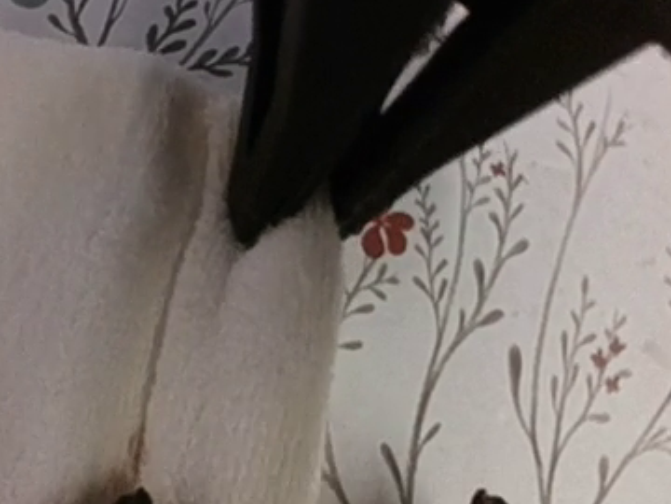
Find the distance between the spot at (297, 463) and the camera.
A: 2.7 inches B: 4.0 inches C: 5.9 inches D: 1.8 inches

B

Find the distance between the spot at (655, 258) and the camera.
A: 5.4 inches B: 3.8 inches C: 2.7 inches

A

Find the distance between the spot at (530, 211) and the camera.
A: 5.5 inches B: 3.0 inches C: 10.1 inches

A

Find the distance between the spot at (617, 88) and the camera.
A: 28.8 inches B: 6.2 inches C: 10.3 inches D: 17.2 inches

B

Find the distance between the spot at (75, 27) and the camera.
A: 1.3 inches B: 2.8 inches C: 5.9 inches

C

